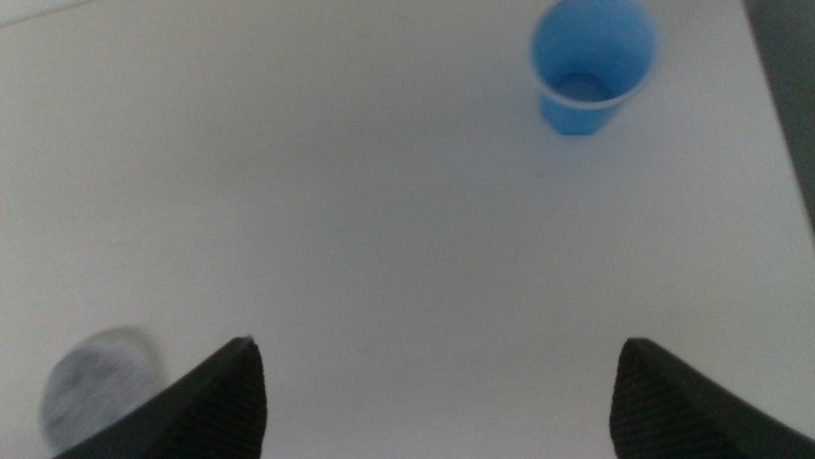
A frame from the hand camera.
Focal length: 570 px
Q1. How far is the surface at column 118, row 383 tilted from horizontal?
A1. 1°

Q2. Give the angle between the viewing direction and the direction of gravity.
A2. 17°

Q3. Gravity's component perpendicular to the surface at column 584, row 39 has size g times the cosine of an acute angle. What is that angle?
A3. 89°

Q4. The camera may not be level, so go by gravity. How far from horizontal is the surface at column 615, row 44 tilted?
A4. 87°

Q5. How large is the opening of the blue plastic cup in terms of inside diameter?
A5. 0.058 metres

